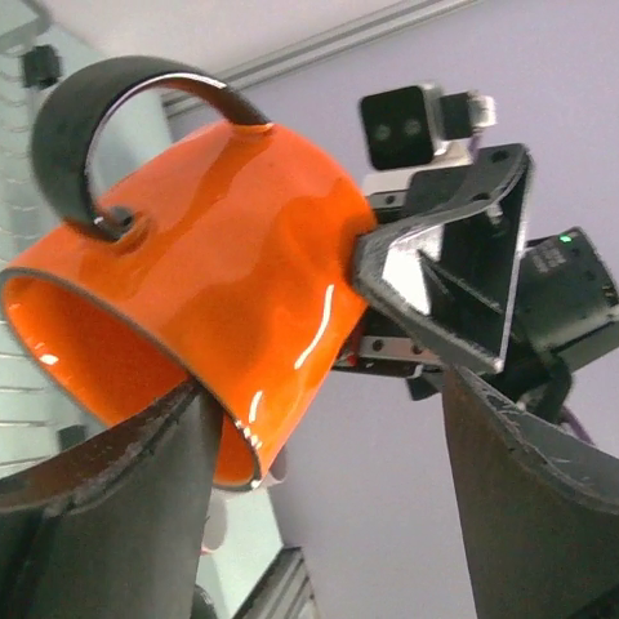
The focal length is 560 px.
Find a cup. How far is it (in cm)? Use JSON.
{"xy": [181, 284], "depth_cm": 12.7}
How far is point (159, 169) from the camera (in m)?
0.150
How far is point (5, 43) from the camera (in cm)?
46.6
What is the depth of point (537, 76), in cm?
77.7
